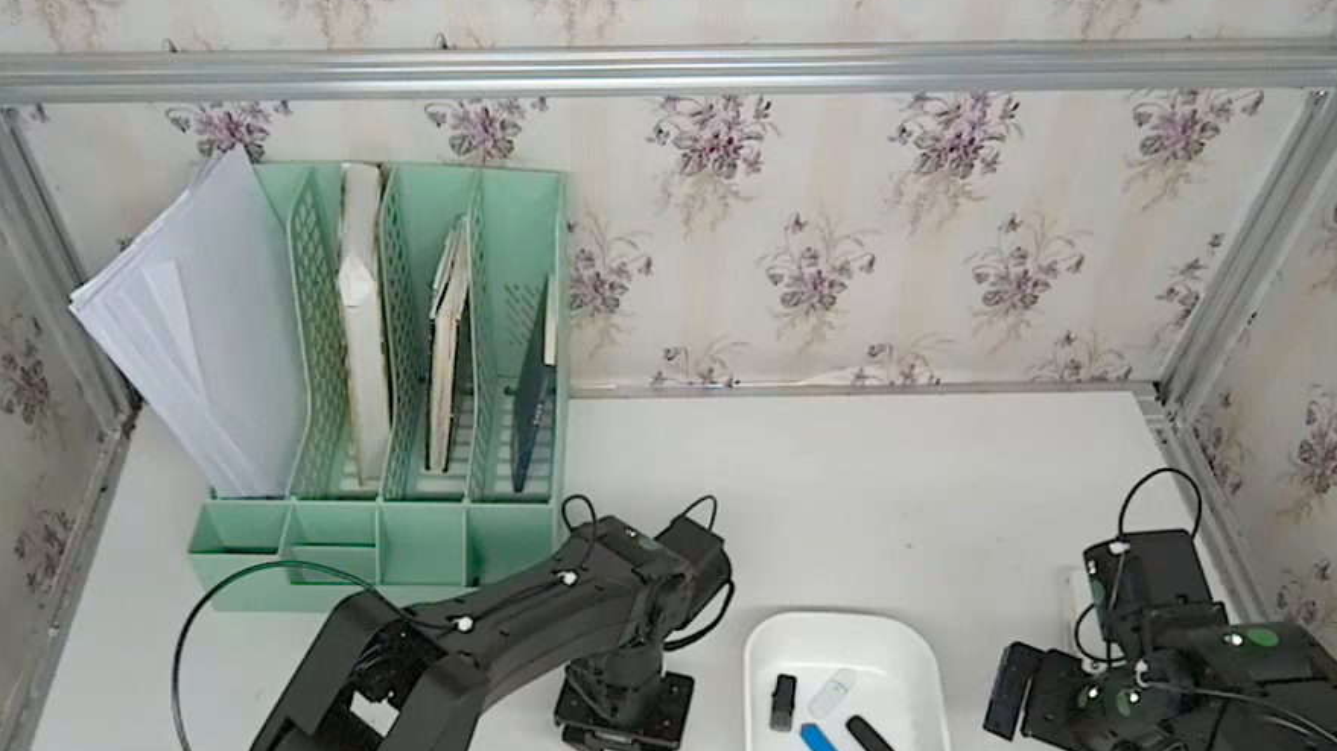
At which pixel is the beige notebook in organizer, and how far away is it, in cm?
(447, 370), 104.3 cm
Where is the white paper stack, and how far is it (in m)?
(198, 309), 0.965 m
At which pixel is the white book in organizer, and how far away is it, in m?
(359, 282), 0.940 m
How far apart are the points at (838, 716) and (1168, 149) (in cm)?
63.3
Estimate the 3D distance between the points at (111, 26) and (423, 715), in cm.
72.8
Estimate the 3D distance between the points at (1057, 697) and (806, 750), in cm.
25.1
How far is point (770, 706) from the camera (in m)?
0.98
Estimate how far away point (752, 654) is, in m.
0.95
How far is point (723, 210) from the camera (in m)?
1.12
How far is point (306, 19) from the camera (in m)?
0.95
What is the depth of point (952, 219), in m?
1.13
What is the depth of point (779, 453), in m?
1.24
